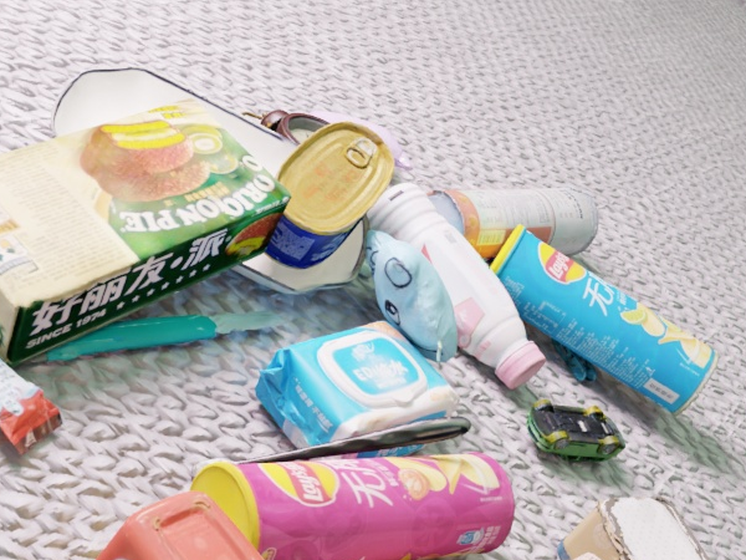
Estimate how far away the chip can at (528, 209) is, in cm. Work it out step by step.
Edges: (435, 208), (596, 206)
True size across the view ≈ 15.4 cm
Apparent size = √((596 - 435)² + (208 - 206)²) = 161 px
Focal length ≈ 1140 px
Depth = focal length · true size / apparent size = 1140 · 15.4 / 161 = 109.0 cm
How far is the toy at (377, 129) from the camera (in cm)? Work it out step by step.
Edges: (314, 110), (408, 169)
True size across the view ≈ 10.8 cm
Apparent size = √((408 - 314)² + (169 - 110)²) = 111 px
Depth = focal length · true size / apparent size = 1140 · 10.8 / 111 = 110.9 cm
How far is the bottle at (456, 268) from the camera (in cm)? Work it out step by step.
Edges: (387, 189), (527, 381)
True size across the view ≈ 20.2 cm
Apparent size = √((527 - 387)² + (381 - 189)²) = 238 px
Depth = focal length · true size / apparent size = 1140 · 20.2 / 238 = 96.8 cm
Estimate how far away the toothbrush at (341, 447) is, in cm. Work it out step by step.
Edges: (245, 463), (464, 417)
True size across the view ≈ 14.2 cm
Apparent size = √((464 - 245)² + (463 - 417)²) = 224 px
Depth = focal length · true size / apparent size = 1140 · 14.2 / 224 = 72.3 cm
